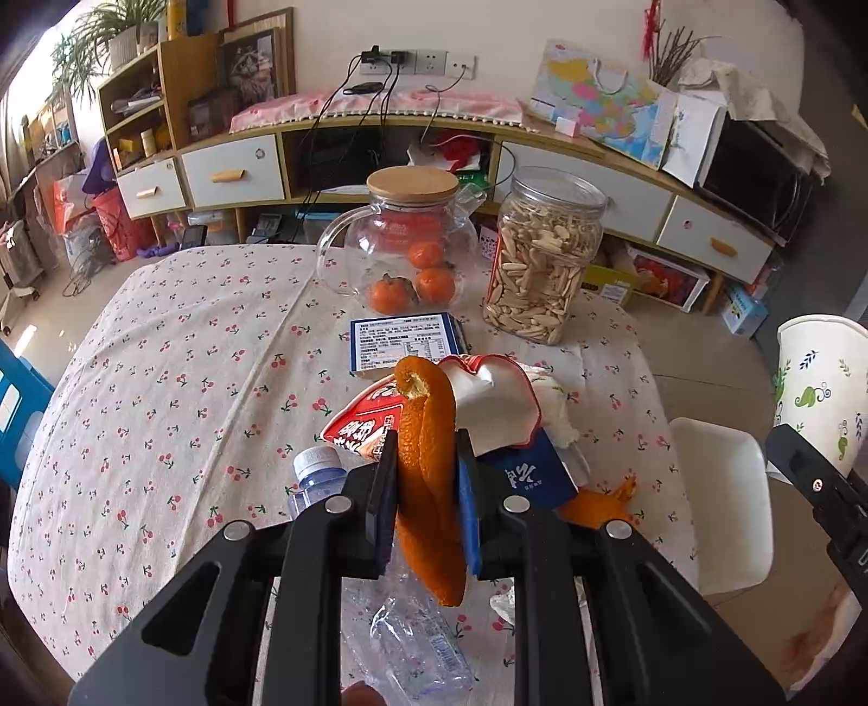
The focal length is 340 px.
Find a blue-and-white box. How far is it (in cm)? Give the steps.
Location: (404, 342)
Opposite edges: (350, 348), (459, 331)
Span in pixels = √((459 - 350)² + (348 - 331)²) = 110 px
Real span ≈ 9.7 cm
Depth = focal length · real span / span in pixels = 340 · 9.7 / 110 = 30.0 cm
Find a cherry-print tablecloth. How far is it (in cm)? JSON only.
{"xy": [163, 380], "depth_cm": 26.2}
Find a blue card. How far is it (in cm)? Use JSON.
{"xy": [543, 473], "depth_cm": 19.3}
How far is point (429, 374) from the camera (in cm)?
11.2
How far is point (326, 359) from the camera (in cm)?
29.6
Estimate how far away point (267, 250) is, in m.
0.397
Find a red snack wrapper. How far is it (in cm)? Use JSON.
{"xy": [358, 424], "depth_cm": 20.0}
